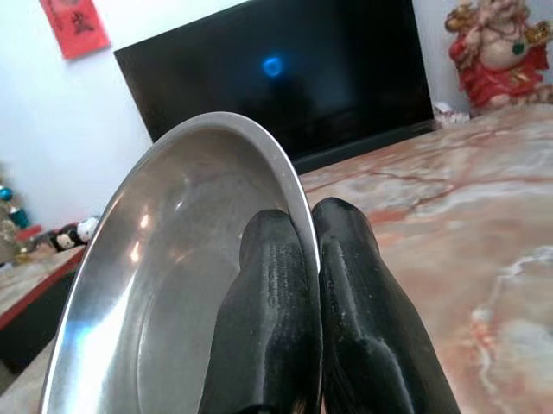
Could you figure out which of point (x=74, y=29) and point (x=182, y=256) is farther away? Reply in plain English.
Looking at point (x=74, y=29) and point (x=182, y=256), the one further back is point (x=74, y=29).

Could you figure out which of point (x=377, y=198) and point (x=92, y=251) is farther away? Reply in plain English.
Looking at point (x=377, y=198) and point (x=92, y=251), the one further back is point (x=377, y=198).

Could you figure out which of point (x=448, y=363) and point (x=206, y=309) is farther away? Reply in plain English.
Looking at point (x=448, y=363) and point (x=206, y=309), the one further back is point (x=448, y=363).

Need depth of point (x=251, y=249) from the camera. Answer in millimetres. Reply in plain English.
The depth of point (x=251, y=249) is 75 millimetres.

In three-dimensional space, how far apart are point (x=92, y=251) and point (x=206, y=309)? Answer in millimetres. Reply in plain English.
Straight-line distance, point (x=92, y=251) to point (x=206, y=309): 89 millimetres.

